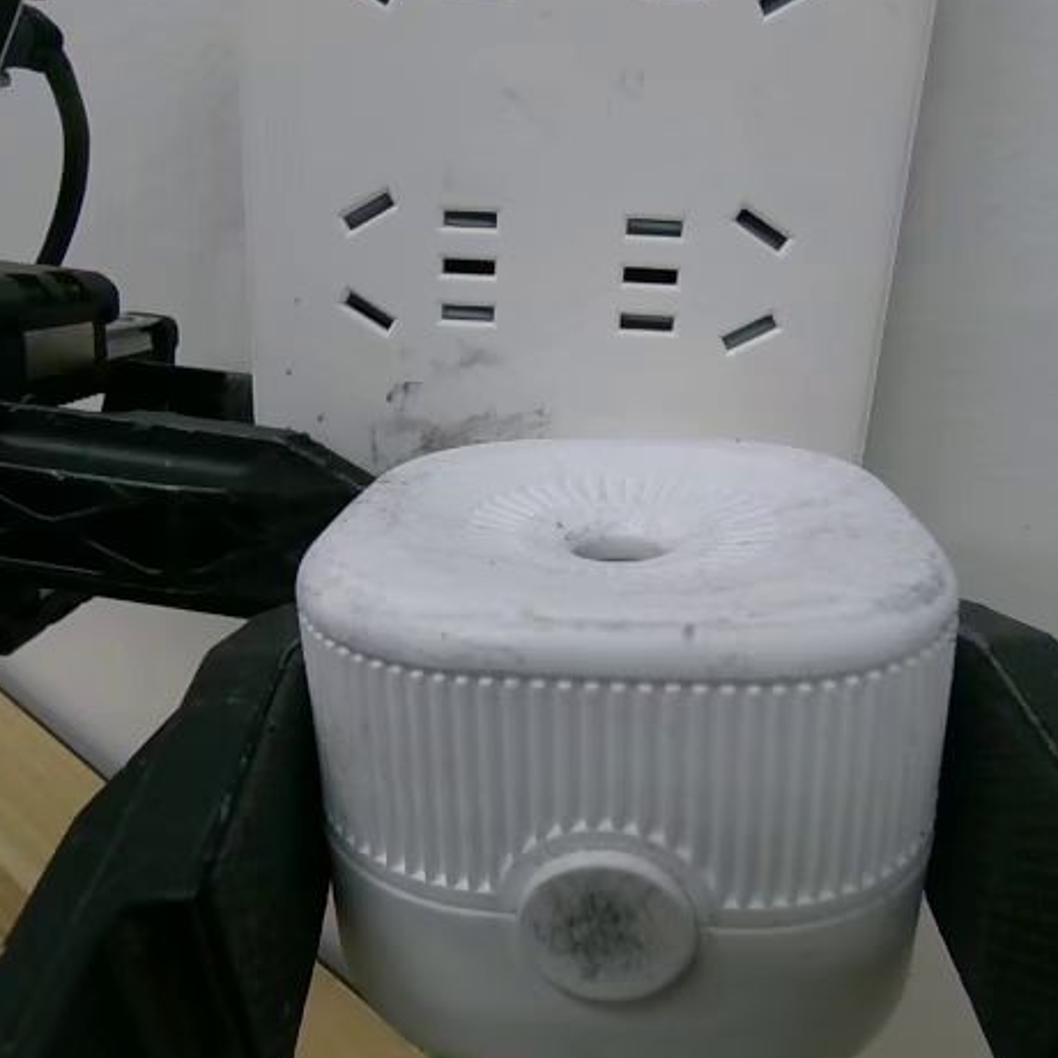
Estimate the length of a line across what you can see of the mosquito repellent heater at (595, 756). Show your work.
Actual span ≈ 5.0 cm
Opposite edges: (320, 756), (941, 756)
Span in the image = 941 - 320 = 621 px
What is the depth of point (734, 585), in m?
0.068
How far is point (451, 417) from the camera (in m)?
0.117
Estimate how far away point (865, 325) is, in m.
0.109
